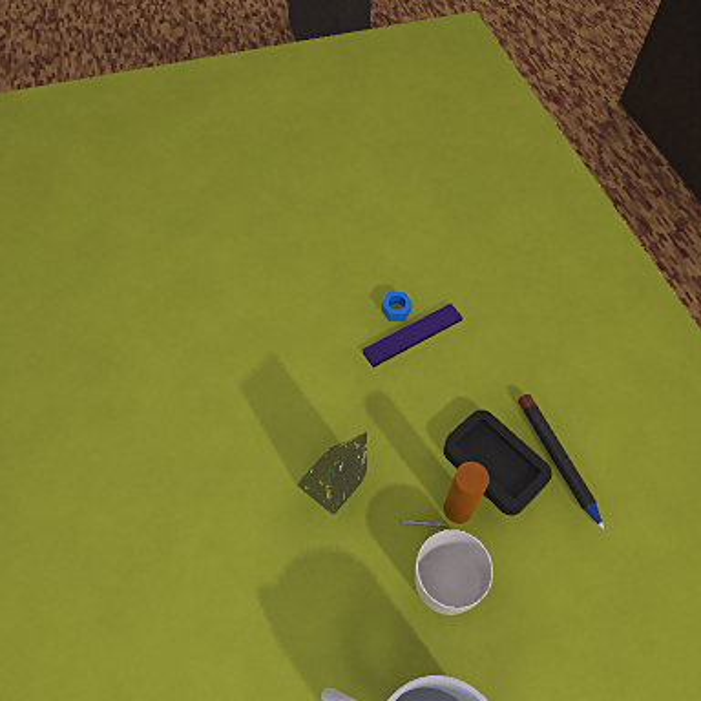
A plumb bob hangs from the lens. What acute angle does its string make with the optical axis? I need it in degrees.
About 31 deg

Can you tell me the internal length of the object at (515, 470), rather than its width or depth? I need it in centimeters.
About 6.5 centimetres

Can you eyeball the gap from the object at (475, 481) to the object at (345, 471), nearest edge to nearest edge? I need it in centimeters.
About 6.7 centimetres

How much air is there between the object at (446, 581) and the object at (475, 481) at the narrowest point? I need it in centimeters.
About 1.7 centimetres

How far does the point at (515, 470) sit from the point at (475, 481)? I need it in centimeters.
About 8.6 centimetres

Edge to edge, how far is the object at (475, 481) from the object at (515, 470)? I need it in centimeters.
About 1.2 centimetres

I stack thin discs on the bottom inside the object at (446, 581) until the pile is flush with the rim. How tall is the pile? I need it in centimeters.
About 3.8 centimetres

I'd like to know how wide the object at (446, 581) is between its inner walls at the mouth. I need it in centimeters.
About 5.2 centimetres

